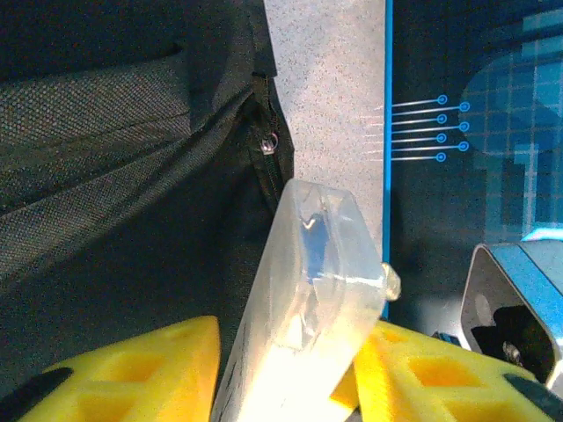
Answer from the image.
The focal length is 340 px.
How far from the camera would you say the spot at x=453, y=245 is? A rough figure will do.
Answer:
66 cm
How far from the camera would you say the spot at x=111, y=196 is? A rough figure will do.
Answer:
16 cm
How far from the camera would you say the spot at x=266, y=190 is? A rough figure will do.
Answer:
24 cm
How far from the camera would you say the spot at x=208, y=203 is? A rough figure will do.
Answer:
21 cm
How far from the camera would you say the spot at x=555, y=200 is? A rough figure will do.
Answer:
57 cm
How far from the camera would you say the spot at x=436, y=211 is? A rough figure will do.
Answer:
67 cm
